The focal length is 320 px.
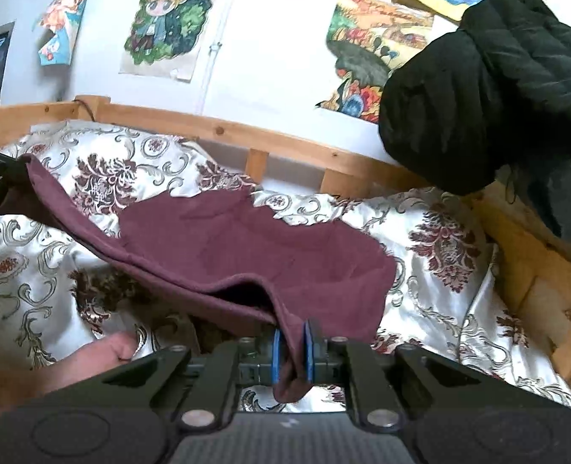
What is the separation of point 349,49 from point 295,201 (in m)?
0.43

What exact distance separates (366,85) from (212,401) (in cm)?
82.7

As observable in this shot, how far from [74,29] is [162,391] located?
113.0 cm

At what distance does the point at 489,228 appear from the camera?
579mm

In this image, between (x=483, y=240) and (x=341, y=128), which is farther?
(x=341, y=128)

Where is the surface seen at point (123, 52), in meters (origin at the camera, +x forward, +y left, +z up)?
(0.755, 0.494, 0.555)

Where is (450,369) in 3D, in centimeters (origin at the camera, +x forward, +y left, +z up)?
(7.2, -4.5, -3.7)

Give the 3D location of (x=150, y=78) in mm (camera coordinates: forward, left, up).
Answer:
(779, 393, 452)

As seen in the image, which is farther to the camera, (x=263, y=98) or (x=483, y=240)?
(x=263, y=98)

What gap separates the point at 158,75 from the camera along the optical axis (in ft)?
2.54

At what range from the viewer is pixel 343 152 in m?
0.73

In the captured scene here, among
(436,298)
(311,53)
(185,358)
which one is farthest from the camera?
(311,53)

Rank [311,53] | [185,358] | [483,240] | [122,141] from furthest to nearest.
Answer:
[311,53], [122,141], [483,240], [185,358]

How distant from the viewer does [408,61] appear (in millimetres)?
489

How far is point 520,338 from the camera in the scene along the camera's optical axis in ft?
1.17

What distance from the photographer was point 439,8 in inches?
24.41

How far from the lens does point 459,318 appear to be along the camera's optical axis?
16.73 inches

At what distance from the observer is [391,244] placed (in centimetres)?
54.6

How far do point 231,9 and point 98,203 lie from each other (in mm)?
618

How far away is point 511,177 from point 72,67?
1258 millimetres

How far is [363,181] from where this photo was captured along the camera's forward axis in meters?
0.75

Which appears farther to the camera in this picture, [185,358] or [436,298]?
[436,298]

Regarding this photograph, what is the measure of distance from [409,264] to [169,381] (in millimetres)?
484
